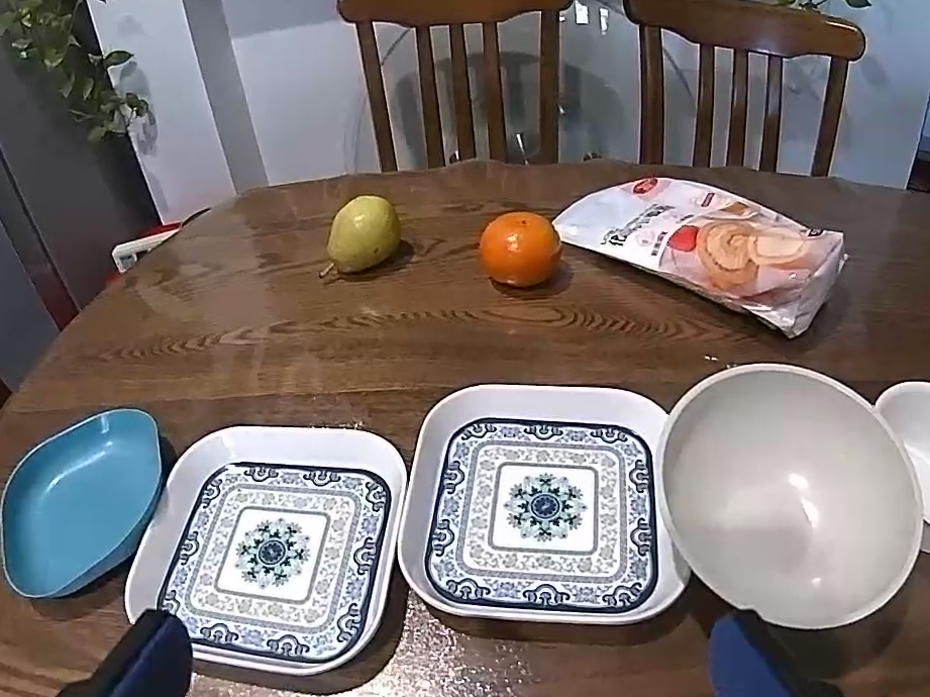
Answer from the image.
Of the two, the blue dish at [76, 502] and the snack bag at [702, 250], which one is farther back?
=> the snack bag
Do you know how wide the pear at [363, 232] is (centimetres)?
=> ~6.0 centimetres
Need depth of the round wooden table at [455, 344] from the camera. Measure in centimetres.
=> ~43.3 centimetres
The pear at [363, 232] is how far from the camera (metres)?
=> ~0.467 metres
